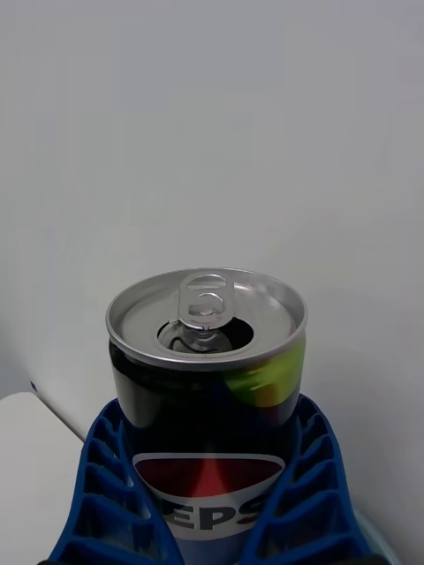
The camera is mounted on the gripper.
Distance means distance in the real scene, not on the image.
How far from the spot at (192, 101) is the spot at (360, 456)?
About 239 millimeters.
Depth check: which is nearer the camera, the spot at (411, 261) or the spot at (360, 456)?
The spot at (411, 261).
Range to the spot at (60, 407)?
About 626 millimeters.
Depth reading at the spot at (170, 15)?
About 202 millimeters.
How far into the scene is the spot at (18, 297), counting from the camera?
About 595 millimeters.
Distance of the spot at (192, 101) from the lens?
About 211 millimeters.
What's the depth of the spot at (87, 32) in this frame?
About 258 millimeters.
